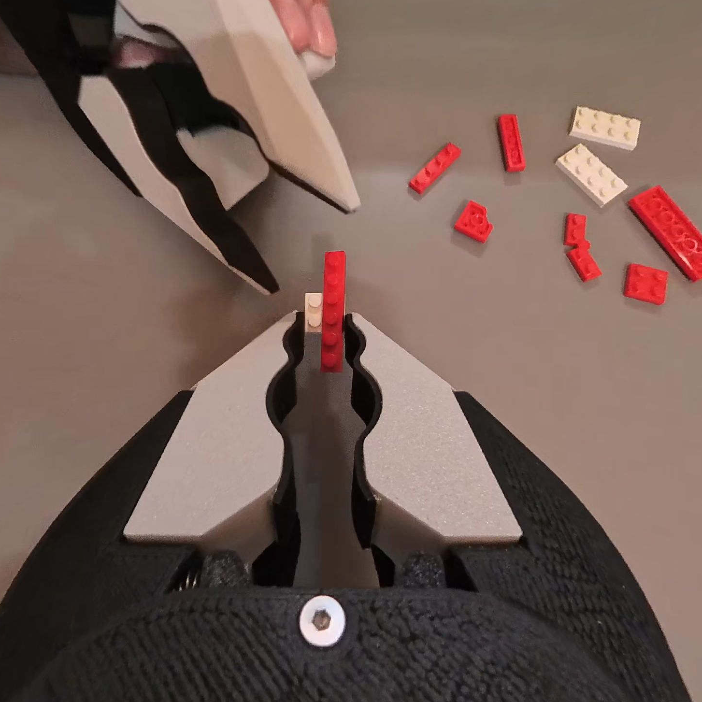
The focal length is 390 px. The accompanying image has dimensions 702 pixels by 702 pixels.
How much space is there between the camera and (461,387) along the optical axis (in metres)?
0.176

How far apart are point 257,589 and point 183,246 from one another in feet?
0.571

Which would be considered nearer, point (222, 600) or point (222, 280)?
point (222, 600)

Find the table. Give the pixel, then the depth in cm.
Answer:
(13, 339), 17.2 cm

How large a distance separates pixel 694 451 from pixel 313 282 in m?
0.178

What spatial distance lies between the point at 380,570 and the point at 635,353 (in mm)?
146

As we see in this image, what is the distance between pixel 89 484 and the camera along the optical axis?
70mm

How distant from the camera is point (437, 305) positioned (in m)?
0.185

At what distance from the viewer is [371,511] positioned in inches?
2.81

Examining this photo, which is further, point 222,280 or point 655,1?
point 655,1

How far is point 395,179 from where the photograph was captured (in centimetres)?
20.1

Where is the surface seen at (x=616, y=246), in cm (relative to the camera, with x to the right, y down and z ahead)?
(12.6, -5.0, 19.6)

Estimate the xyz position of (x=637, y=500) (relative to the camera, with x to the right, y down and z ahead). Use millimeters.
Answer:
(116, 61, 166)

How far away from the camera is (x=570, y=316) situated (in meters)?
0.186

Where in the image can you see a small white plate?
(313,311)

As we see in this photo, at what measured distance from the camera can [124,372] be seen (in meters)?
0.171

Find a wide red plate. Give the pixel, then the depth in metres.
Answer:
(675, 233), 0.195 metres

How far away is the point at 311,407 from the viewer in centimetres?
17.1

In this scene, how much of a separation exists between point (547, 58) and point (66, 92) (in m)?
0.240
